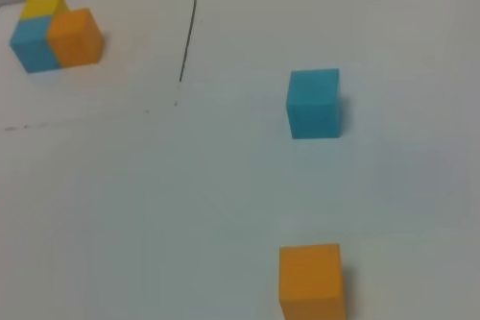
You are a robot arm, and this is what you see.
Quick one: depth of the orange cube at (311, 283) (cm)? -> 36.2 cm
3 cm of clearance, enough for the light blue cube at (313, 103)? Answer yes or no. -> No
what is distance of the light blue cube at (313, 103) to the camera
(Unit: cm) -> 45.5 cm
Give me the direct distance from the light blue cube at (313, 103) to the orange cube at (311, 283). (Unit: cm) -> 16.3 cm
